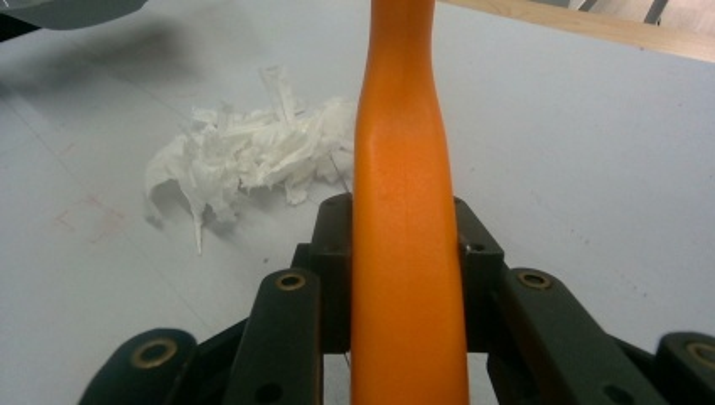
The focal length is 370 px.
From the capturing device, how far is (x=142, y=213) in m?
0.240

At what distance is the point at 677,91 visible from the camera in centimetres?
27.7

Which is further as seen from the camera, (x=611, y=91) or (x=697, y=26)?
(x=697, y=26)

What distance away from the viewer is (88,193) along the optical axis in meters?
0.257

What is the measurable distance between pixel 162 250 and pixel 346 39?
0.271 metres

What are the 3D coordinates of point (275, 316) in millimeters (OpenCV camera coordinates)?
(-14, 19, 63)

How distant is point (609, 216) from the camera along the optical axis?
0.209 meters

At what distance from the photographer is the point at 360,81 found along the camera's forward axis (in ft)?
1.055

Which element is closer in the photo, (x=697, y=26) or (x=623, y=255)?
(x=623, y=255)

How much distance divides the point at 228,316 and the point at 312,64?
0.813ft

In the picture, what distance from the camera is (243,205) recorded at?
23.7cm

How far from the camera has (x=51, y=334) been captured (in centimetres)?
18.9

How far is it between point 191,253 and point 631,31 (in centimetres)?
46.4

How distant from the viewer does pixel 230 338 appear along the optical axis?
0.224 ft

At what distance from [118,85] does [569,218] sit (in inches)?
15.71

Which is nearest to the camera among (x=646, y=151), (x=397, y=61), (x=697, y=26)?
(x=397, y=61)

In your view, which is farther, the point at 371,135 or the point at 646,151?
the point at 646,151

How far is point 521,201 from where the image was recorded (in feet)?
0.726

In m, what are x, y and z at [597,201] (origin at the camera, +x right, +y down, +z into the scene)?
(0.144, -0.001, 0.217)

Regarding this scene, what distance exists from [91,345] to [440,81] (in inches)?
11.76

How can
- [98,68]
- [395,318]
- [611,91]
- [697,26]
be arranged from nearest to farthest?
[395,318], [611,91], [98,68], [697,26]

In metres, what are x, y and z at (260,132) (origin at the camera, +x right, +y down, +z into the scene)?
(-0.062, -0.046, 0.237)

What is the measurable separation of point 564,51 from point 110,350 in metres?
0.401
